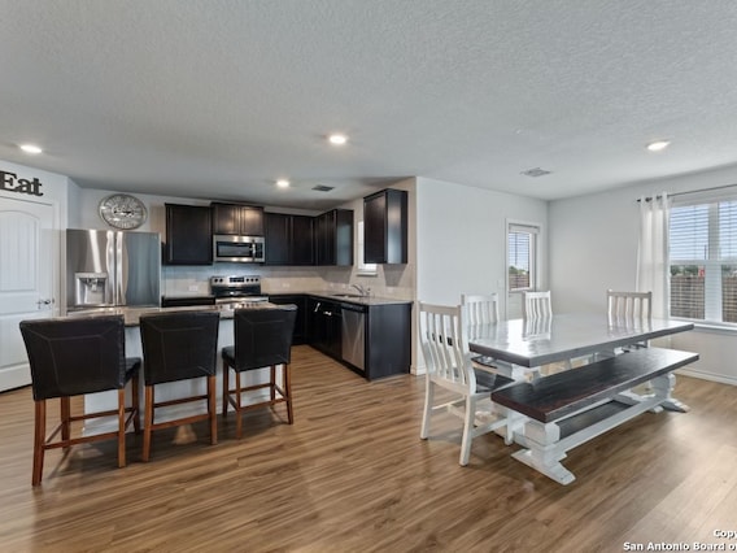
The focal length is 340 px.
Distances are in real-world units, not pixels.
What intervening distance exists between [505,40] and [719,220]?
415 centimetres

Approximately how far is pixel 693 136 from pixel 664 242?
71.7 inches

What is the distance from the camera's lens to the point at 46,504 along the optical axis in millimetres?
1989

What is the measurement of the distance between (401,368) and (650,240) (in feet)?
12.1

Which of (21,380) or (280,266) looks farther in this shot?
(280,266)

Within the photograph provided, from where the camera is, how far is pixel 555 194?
515cm

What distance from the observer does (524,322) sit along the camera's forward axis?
319 cm

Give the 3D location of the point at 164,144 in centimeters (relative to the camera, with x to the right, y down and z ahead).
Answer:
(-190, -123, 324)

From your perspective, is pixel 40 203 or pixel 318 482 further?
pixel 40 203

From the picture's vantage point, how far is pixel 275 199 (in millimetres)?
5690

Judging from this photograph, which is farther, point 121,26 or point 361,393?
point 361,393

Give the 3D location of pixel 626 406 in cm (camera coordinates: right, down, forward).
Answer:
(223, 113, 281)

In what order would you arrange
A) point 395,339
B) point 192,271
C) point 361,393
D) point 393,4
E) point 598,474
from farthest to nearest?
point 192,271
point 395,339
point 361,393
point 598,474
point 393,4

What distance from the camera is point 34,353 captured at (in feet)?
7.01

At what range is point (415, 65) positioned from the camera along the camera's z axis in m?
1.91

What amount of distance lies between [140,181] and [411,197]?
3583mm

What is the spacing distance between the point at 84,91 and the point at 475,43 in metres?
2.45

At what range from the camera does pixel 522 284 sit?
552cm

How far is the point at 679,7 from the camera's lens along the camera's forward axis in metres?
1.44

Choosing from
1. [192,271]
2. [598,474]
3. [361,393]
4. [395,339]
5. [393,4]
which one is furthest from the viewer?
[192,271]

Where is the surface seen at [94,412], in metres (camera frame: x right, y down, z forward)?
(-2.11, 1.05, 2.71)

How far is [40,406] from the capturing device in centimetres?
222

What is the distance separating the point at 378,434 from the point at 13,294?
4341 mm
